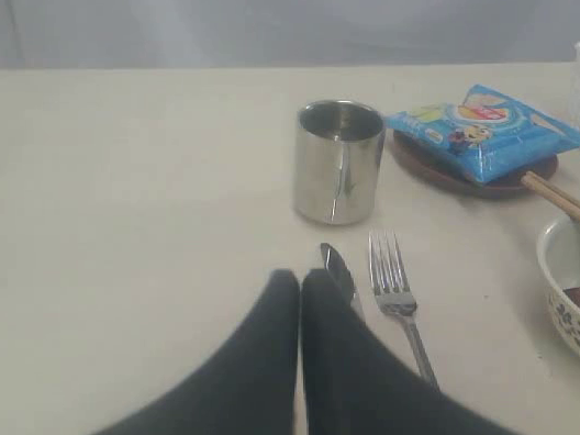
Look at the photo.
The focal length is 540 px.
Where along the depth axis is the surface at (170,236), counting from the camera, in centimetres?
41.9 cm
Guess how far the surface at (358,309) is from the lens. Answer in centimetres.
36.6 cm
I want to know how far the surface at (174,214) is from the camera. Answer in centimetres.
44.0 cm
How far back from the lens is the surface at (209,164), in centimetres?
50.3 cm
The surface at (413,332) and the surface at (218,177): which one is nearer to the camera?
the surface at (413,332)
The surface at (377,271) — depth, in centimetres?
39.3 cm
